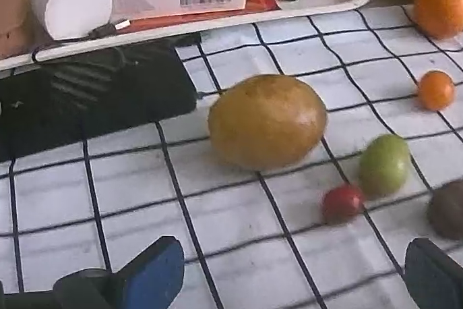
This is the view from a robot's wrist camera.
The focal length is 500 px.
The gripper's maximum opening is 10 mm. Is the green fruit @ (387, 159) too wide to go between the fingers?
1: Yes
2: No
1: Yes
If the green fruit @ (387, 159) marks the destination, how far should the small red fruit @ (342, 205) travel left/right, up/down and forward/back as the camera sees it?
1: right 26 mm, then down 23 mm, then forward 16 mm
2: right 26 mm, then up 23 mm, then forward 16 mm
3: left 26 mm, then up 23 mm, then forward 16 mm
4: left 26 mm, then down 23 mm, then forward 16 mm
2: right 26 mm, then up 23 mm, then forward 16 mm
